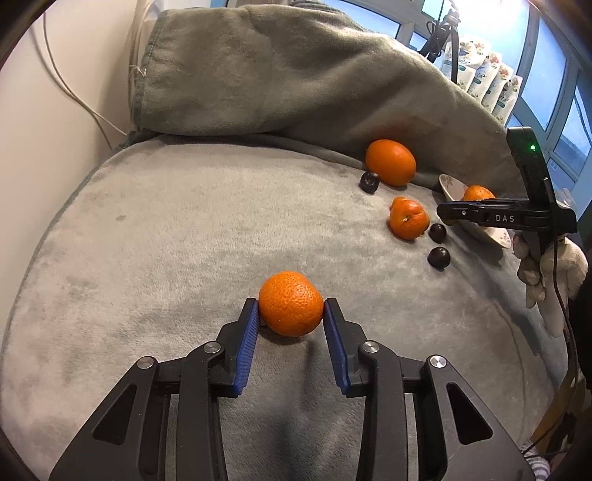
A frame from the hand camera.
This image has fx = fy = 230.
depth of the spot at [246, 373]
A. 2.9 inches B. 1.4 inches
A. 2.9 inches
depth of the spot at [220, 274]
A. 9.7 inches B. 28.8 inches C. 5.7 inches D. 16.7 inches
C. 5.7 inches
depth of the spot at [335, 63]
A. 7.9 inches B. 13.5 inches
A. 7.9 inches
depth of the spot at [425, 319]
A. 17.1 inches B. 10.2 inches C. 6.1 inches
C. 6.1 inches
